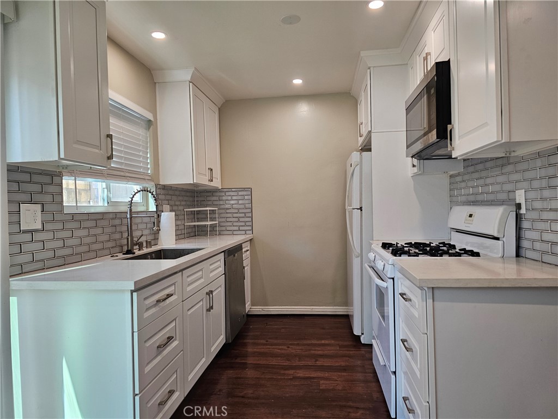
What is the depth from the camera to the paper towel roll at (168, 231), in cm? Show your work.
Opposite edges: (167, 211), (166, 245)
Physical size across the line of sight ≈ 29.6 cm
Size in the image = √((167 - 166)² + (245 - 211)²) = 34 px
Focal length ≈ 330 px
Depth = focal length · physical size / size in the image = 330 · 29.6 / 34 = 287.3 cm
